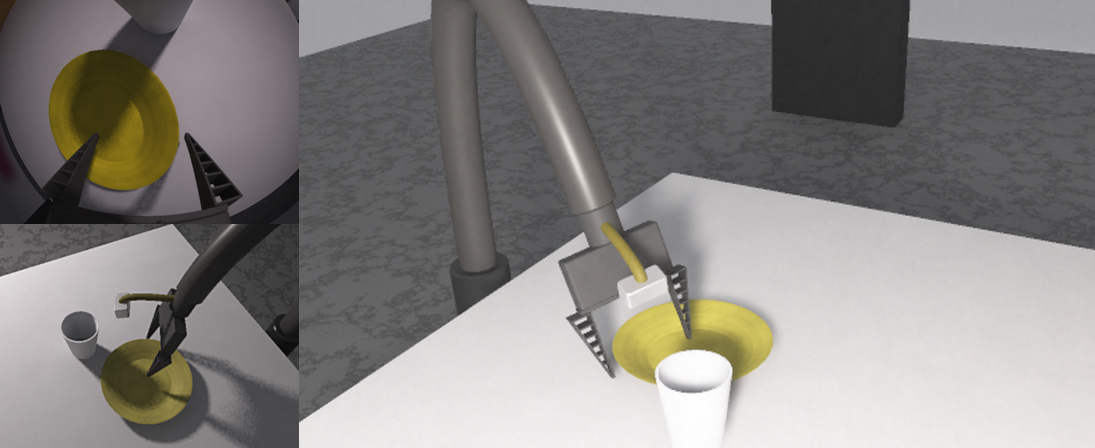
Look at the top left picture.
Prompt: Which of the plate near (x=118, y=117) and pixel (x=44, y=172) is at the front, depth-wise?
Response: plate near (x=118, y=117)

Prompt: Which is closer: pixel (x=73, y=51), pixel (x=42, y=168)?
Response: pixel (x=73, y=51)

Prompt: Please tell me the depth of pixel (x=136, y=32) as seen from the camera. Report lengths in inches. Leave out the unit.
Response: 5.2

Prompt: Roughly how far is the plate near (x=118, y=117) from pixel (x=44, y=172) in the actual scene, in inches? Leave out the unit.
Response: 13.8

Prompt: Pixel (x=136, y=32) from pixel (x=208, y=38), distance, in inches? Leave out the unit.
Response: 3.6

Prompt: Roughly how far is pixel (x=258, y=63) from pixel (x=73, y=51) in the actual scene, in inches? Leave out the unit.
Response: 10.8

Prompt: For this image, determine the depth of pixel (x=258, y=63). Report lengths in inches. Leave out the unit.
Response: 4.5

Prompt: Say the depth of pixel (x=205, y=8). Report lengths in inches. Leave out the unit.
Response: 4.3

